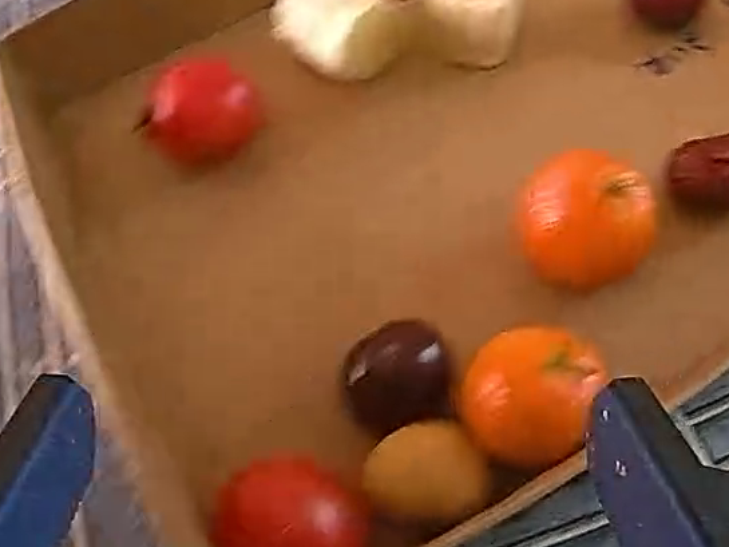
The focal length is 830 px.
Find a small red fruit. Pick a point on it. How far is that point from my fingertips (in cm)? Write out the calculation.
Where the fingertips would meet: pixel (342, 397), depth ≈ 12.9 cm
Small red fruit: pixel (206, 110), depth ≈ 24.0 cm
Ahead = object depth − fingertip depth = 24.0 − 12.9 = 11.1 cm
Right of the fingertips ≈ -3.9 cm
Down from the fingertips ≈ -5.4 cm
Distance = √(ahead² + right² + down²) = √(11.1² + (-3.9)² + (-5.4)²) = 12.9 cm
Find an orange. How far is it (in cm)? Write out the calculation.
Location: (533, 381)
Edge pixels: (504, 462), (555, 327)
Size in pixels = √((555 − 504)² + (462 − 327)²) = 144 px
Physical size ≈ 3.2 cm
Distance from the camera = focal length × physical size / size in pixels = 830 × 3.2 / 144 = 18.4 cm
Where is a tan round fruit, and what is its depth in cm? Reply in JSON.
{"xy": [430, 478], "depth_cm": 16.9}
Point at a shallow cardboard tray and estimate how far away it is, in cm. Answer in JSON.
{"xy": [214, 297], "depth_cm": 22.6}
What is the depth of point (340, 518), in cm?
16.2
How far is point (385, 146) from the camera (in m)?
0.249
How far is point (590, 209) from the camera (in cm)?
19.5
